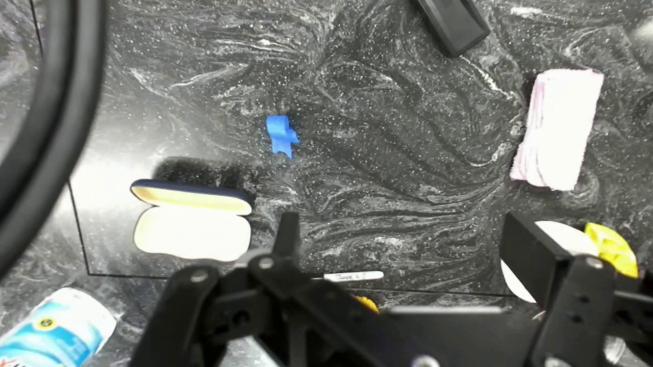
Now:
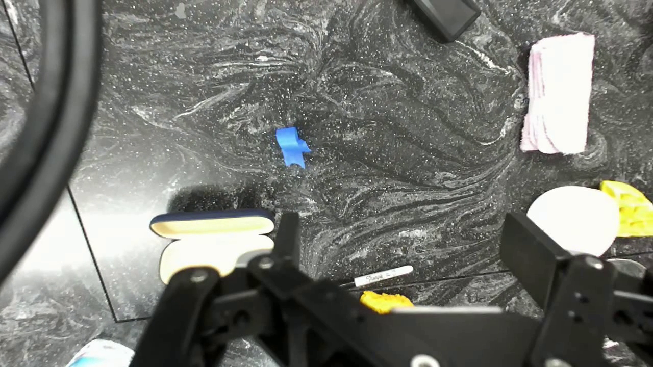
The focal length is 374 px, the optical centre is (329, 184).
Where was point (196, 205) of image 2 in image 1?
[180, 176]
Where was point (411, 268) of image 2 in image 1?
[382, 274]
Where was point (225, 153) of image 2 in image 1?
[215, 130]
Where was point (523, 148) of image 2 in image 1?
[512, 175]
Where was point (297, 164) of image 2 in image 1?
[284, 153]
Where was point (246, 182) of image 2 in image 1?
[231, 161]
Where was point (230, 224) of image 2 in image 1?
[208, 200]
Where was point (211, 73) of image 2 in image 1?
[212, 48]
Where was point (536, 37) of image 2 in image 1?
[544, 67]
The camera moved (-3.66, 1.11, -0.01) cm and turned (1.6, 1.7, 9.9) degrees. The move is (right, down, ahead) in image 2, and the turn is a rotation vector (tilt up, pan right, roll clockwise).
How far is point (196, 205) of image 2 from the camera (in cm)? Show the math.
In image 1: (180, 176)
Lens distortion: small
Corrected for the turn = (180, 176) rotated by (-1.6, -1.7, -9.9) degrees = (169, 213)
Shift in x = 169 - 196 = -27 px
Pixels from centre = 169 - 329 = -160 px
Depth = (focal length × move right - pixels from centre × move ahead) / shift = (374 × (-3.66) - (-160) × (-0.01)) / (-27) = (-1368.84 - 1.6) / (-27) = -1370.44 / (-27) = 50.8 cm
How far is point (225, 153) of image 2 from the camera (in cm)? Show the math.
In image 1: (215, 130)
Lens distortion: small
Corrected for the turn = (215, 130) rotated by (-1.6, -1.7, -9.9) degrees = (196, 162)
Shift in x = 196 - 225 = -29 px
Pixels from centre = 196 - 329 = -133 px
Depth = (focal length × move right - pixels from centre × move ahead) / shift = (374 × (-3.66) - (-133) × (-0.01)) / (-29) = (-1368.84 - 1.33) / (-29) = -1370.17 / (-29) = 47.2 cm
